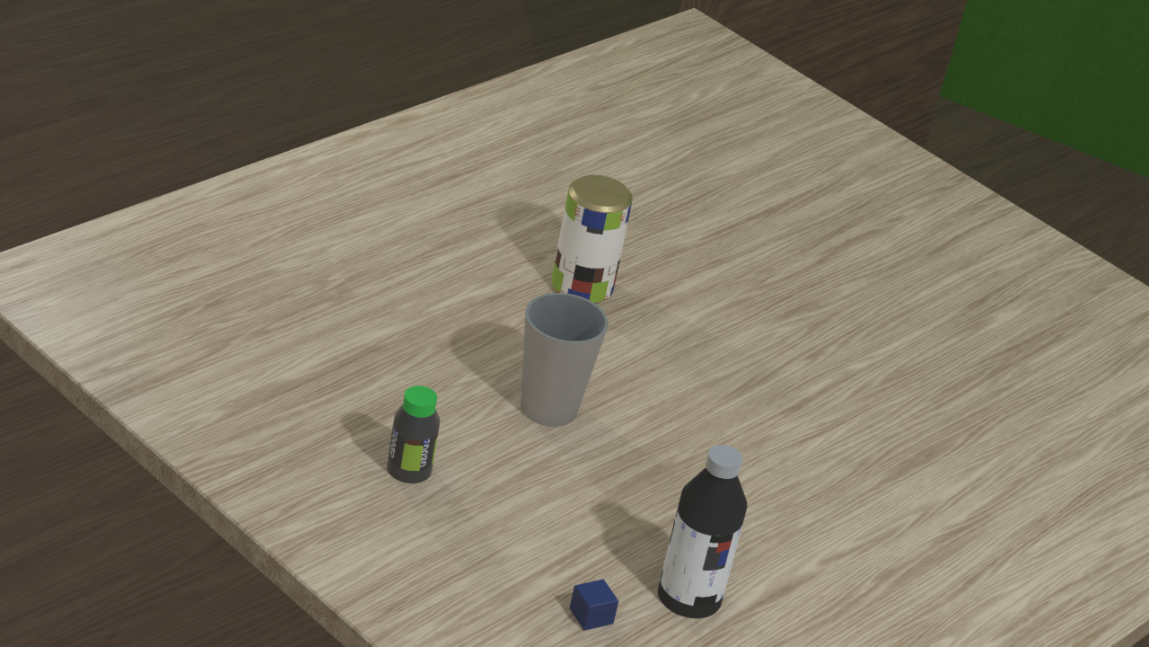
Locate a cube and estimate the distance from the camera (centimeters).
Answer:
[593, 604], 208.7 centimeters

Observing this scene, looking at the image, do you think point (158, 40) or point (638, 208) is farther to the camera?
point (158, 40)

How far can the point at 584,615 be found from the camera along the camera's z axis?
2.09m

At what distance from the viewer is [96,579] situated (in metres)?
3.34

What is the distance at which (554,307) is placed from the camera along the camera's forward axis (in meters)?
2.32

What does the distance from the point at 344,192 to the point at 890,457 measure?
659mm

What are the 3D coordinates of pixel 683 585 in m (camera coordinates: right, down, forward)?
(0.096, 0.229, 2.118)

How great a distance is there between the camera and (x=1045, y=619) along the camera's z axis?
221.4 centimetres

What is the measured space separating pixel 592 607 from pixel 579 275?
48.7cm

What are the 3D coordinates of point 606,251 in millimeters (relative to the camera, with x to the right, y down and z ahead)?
(32, -74, 2460)

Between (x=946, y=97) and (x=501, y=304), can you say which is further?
(x=946, y=97)

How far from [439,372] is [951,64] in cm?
265.1

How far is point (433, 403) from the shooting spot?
2.18 meters

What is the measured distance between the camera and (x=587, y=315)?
231.6 cm

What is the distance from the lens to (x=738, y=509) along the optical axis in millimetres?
2079

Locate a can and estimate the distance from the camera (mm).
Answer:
[592, 237], 2446 mm

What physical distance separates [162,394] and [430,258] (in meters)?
0.37

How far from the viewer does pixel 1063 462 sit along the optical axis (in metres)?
2.41

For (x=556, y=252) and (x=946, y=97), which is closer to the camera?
(x=556, y=252)
